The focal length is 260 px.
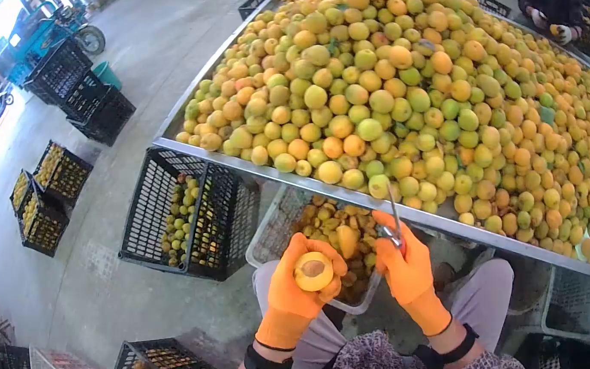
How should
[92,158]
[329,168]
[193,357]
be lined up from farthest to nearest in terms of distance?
1. [92,158]
2. [193,357]
3. [329,168]

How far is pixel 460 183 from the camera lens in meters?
0.473

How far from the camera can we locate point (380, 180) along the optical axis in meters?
0.493

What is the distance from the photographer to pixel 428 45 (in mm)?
442

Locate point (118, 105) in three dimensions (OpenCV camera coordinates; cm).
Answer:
(-111.9, -50.9, 134.4)

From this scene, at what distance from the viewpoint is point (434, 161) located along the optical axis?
0.476m

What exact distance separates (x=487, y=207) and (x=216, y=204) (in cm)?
88.9

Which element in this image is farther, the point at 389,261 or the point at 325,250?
the point at 325,250

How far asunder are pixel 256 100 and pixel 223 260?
2.089ft

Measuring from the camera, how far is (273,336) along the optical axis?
0.298 m

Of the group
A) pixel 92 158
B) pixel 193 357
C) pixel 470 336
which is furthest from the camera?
pixel 92 158

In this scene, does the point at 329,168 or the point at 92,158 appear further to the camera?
the point at 92,158

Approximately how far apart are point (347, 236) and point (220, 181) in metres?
0.723

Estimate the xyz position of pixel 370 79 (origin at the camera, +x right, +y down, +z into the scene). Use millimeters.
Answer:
(155, -215, 494)

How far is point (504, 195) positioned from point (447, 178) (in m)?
0.171

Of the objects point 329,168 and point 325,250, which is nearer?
point 325,250

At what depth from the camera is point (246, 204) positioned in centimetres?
105.0

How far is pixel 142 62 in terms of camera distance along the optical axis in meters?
1.683

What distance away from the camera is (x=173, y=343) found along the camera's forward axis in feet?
2.697

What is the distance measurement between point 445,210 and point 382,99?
0.273 meters

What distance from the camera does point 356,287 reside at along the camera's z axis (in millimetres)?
779

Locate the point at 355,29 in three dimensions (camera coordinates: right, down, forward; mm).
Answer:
(132, -336, 490)

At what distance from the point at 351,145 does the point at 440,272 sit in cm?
59.7
